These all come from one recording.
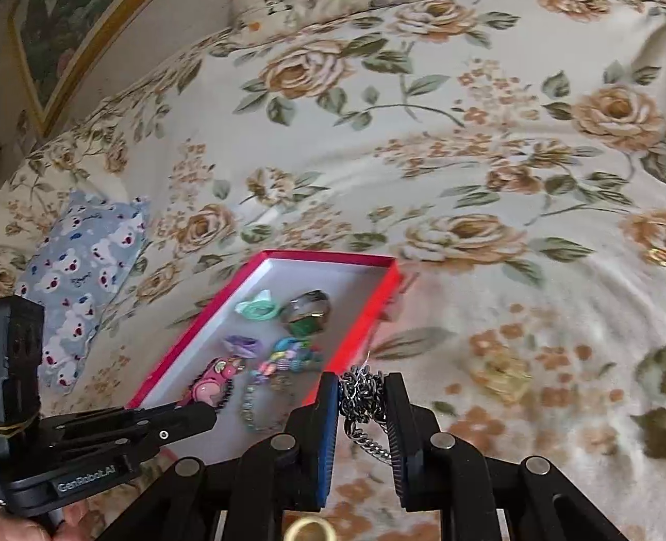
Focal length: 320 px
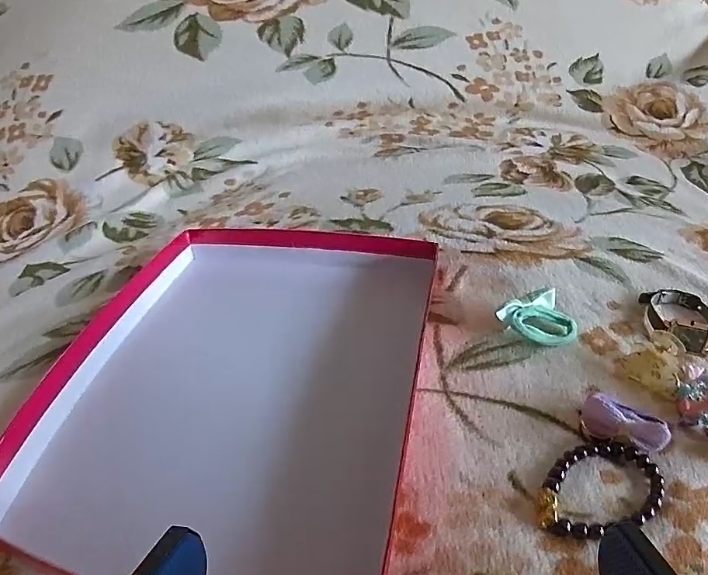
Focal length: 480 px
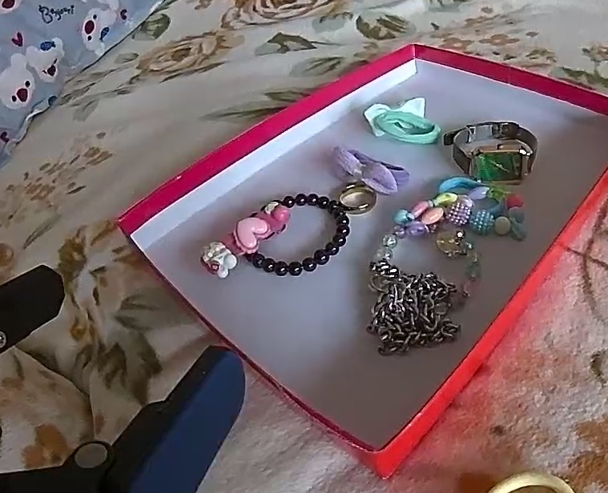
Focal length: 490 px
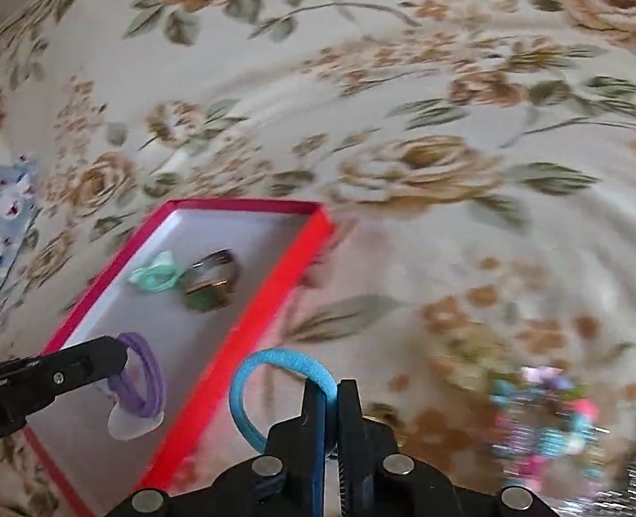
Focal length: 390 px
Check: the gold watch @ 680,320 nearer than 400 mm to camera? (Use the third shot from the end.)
yes
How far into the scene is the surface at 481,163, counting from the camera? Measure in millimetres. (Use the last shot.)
265 mm
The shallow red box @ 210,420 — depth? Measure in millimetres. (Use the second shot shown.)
250 mm
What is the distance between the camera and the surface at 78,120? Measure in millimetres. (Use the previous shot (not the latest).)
532 mm
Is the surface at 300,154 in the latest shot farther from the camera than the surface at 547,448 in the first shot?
yes
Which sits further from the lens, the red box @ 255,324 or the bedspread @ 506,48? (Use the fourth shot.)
the bedspread
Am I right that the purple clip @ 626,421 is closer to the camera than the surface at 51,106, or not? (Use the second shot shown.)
yes
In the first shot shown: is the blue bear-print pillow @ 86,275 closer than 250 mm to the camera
no
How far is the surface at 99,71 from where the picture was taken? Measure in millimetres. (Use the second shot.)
496 mm
